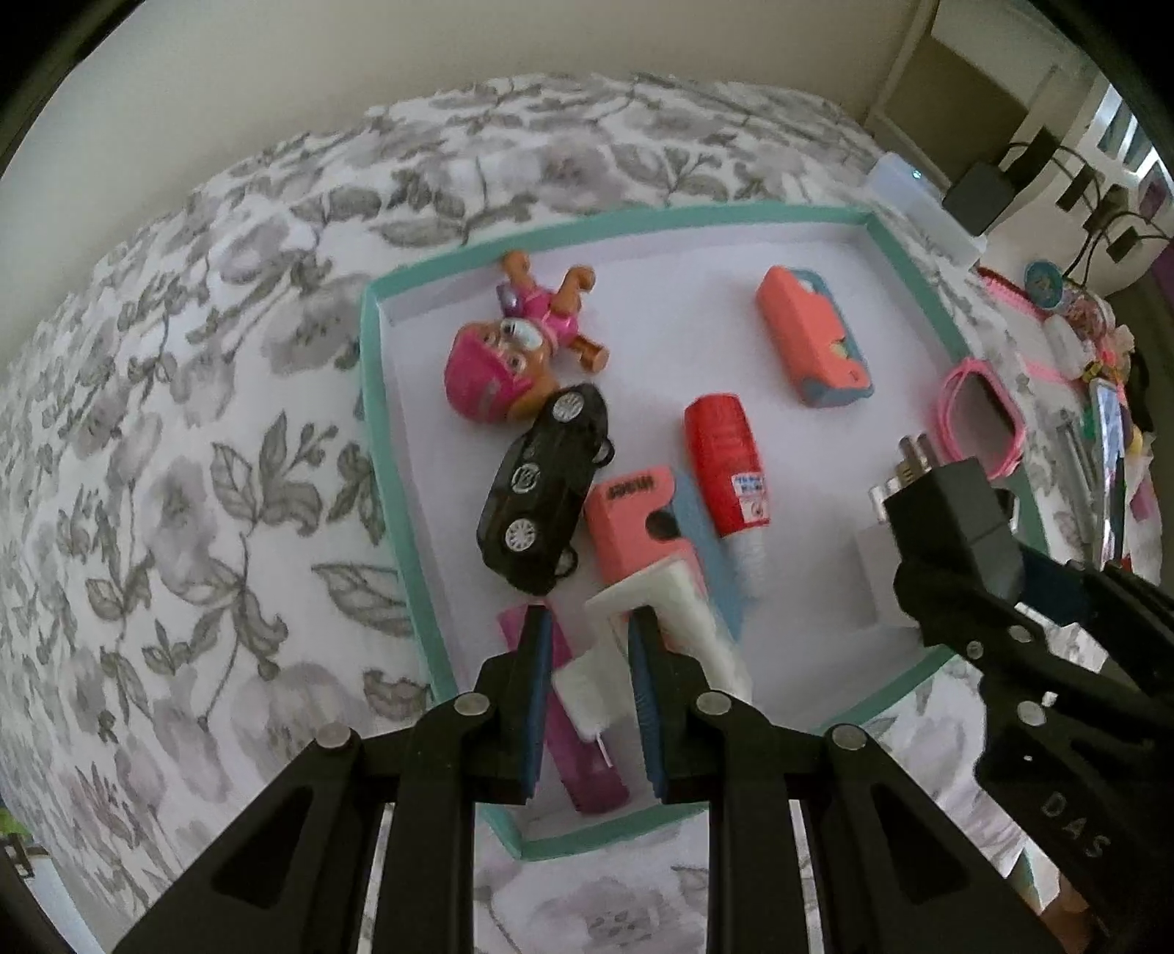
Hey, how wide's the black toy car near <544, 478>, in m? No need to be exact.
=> Roughly 0.03 metres.
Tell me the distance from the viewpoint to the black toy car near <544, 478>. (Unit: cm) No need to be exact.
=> The depth is 14 centimetres.
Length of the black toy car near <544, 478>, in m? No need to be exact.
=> That's around 0.07 metres.
